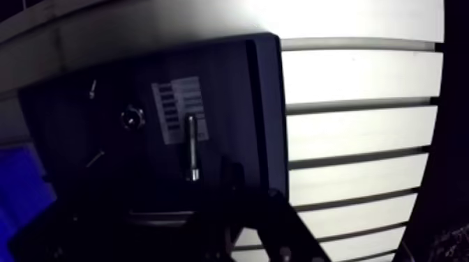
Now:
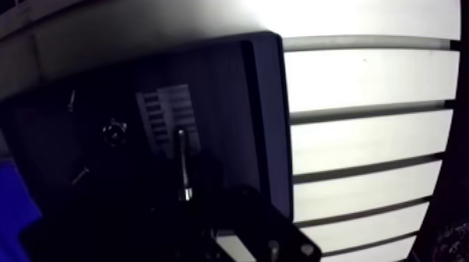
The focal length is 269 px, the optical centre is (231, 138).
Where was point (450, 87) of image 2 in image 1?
[435, 85]
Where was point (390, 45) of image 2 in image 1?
[378, 46]
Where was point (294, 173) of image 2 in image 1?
[290, 159]
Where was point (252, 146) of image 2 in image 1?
[253, 133]
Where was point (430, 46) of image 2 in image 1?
[415, 47]
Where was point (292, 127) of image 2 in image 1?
[288, 117]
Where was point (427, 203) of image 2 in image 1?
[415, 194]
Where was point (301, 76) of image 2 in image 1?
[297, 72]
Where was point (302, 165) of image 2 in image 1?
[297, 152]
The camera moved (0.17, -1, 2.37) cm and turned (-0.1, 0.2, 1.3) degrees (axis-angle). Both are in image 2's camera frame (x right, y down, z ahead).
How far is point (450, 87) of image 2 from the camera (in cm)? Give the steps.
Same point in image 1: (435, 85)
Lens distortion: too large to triangulate
Estimated depth ≈ 16.1 cm
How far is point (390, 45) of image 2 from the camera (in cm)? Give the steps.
Same point in image 1: (378, 46)
Lens distortion: too large to triangulate
Estimated depth ≈ 15.8 cm
